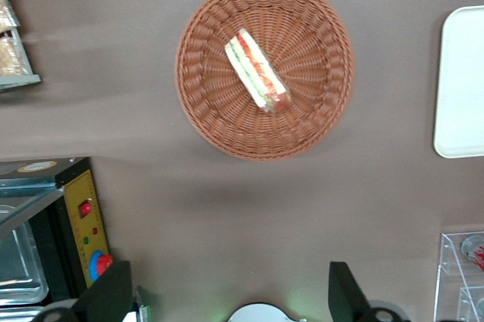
What is the full left/right, up/down, forward/back move of the jaws toward the sandwich @ (257, 71), in cm? 1.4 centimeters to the right; 12.7 centimeters up; 38.4 centimeters forward.
